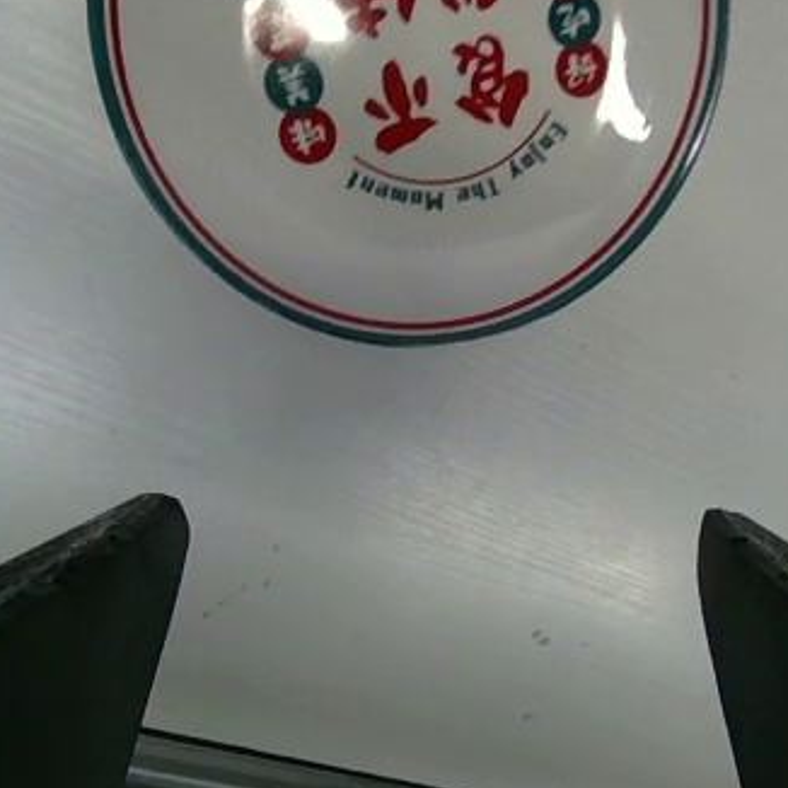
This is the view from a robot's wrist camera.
**Question:** left or right of the gripper, the white plate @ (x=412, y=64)? Return JSON.
**Answer:** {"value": "left"}

**Question:** How far does the hand need to go straight ahead to be even with the white plate, in centimeters? Return JSON.
**Answer:** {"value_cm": 17.7}

